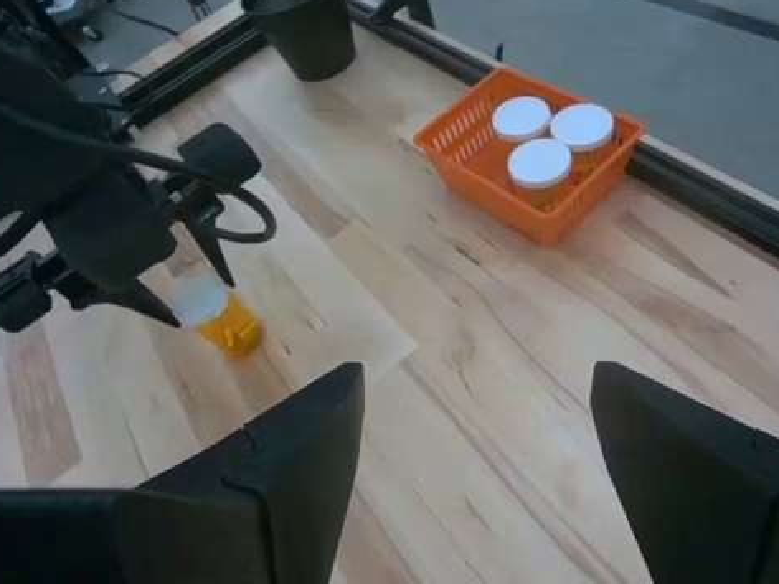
Prompt: Tapping the white cap at (x=581, y=124) on its left edge sends it which way, toward the centre or away from the centre of the image?
Response: away from the centre

Prompt: Which side of the white cap at (x=581, y=124) do I nudge, right or left, so it ends up farther from the middle of the image?
Response: left

Prompt: If the image were rotated by two quarter turns, would the bottle at (x=542, y=160) sit on the right or left?
Response: left

